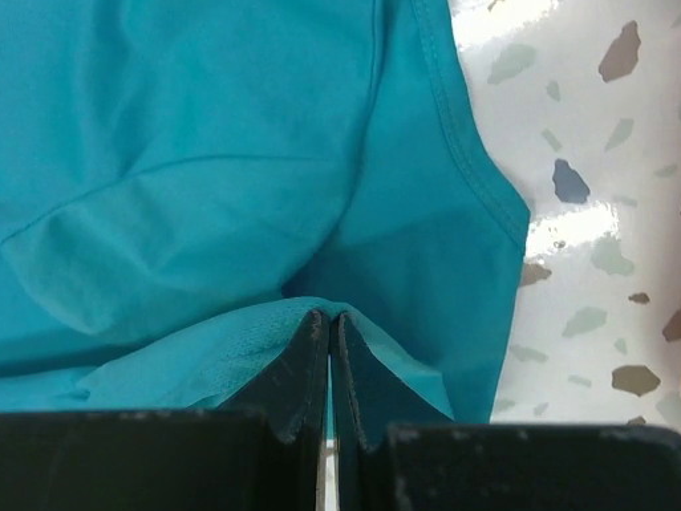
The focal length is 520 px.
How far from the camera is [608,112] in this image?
212 millimetres

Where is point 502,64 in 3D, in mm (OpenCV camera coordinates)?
(66, -78, 212)

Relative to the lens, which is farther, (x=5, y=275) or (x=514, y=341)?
(x=5, y=275)

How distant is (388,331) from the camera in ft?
0.808

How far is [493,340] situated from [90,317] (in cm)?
19.4

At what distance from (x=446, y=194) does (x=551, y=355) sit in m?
0.092

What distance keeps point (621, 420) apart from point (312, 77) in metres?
0.214

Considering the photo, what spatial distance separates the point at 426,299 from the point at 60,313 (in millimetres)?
179

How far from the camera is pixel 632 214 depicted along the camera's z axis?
0.728ft

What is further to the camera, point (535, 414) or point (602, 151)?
point (535, 414)

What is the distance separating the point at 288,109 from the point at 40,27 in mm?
117

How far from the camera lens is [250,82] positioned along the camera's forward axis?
22.3 cm

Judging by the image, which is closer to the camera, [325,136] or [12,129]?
[325,136]

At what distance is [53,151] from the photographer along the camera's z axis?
0.243 metres

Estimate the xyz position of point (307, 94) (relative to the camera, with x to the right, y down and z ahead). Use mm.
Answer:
(-14, -67, 220)

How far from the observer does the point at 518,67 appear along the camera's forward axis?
212 millimetres

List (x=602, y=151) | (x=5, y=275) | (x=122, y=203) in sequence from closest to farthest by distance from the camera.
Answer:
(x=602, y=151)
(x=122, y=203)
(x=5, y=275)

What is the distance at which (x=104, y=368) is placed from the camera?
25.1cm

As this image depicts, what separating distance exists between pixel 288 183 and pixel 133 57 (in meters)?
0.087

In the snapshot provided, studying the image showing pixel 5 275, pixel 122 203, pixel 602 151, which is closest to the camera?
pixel 602 151

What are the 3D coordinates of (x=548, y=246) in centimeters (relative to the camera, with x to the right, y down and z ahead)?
(9.2, -0.4, 23.1)

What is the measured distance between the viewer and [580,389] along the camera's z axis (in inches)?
9.75

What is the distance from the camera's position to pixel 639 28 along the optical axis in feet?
0.662
